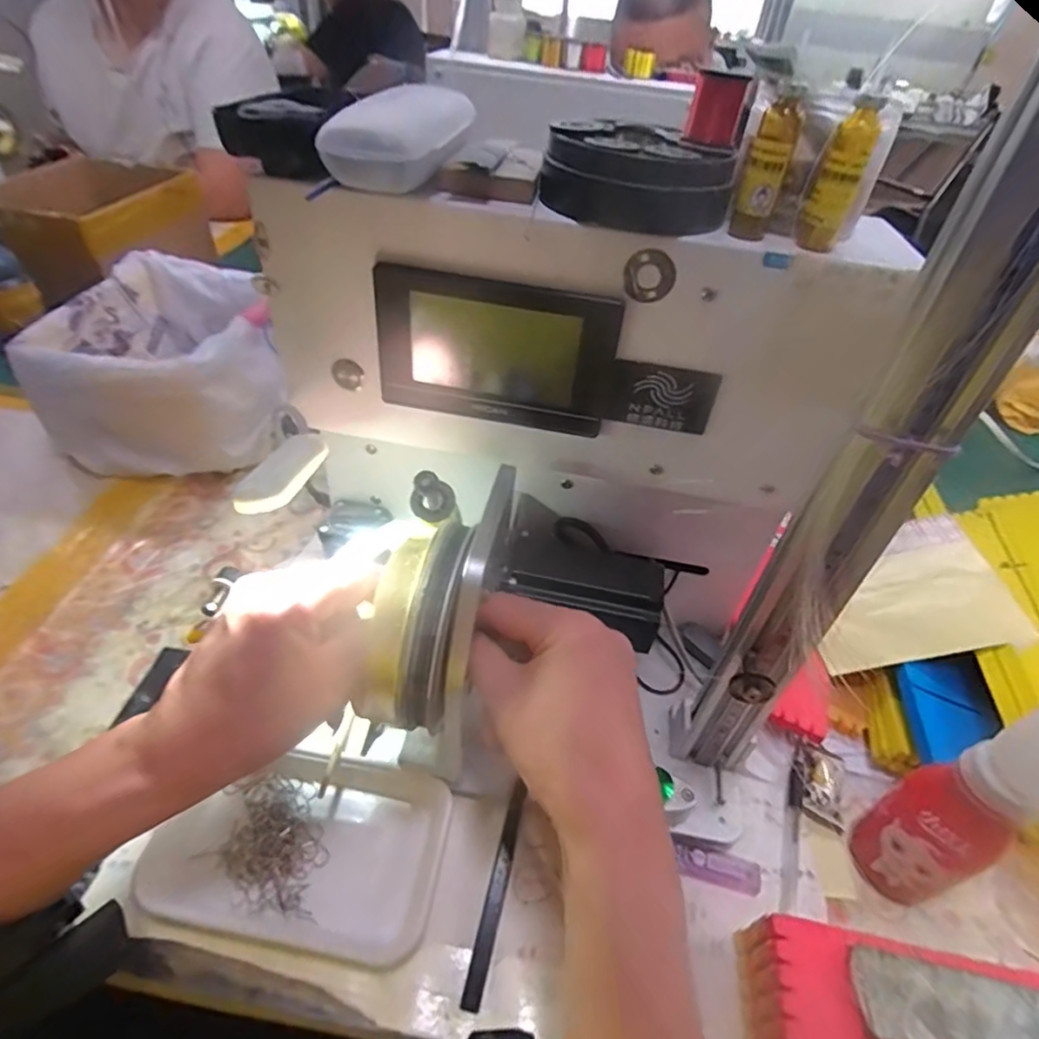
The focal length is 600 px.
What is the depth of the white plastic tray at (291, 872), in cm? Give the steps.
Edges: (148, 840), (431, 905)
Actual span ≈ 18.6 cm
Span in pixels = sqrt((431 - 148)^2 + (905 - 840)^2) = 290 px
Depth = focal length * actual span / span in pixels = 600 * 18.6 / 290 = 38.5 cm
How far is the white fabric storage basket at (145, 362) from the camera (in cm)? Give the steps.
Edges: (10, 362), (280, 362)
Actual span ≈ 31.4 cm
Span in pixels = 280 - 10 = 270 px
Depth = focal length * actual span / span in pixels = 600 * 31.4 / 270 = 69.8 cm
